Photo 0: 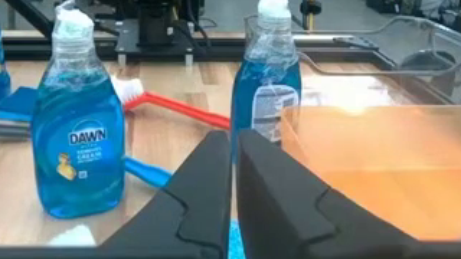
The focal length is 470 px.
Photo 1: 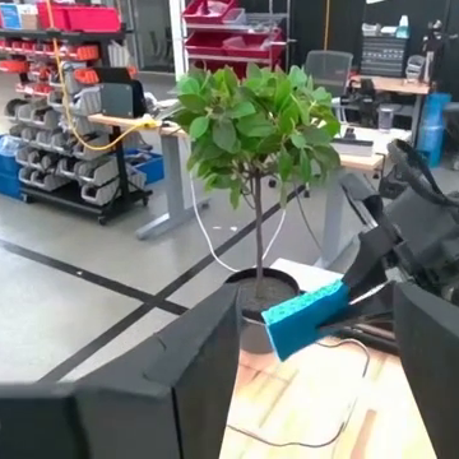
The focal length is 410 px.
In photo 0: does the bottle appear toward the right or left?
Left.
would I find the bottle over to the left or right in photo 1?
Right.
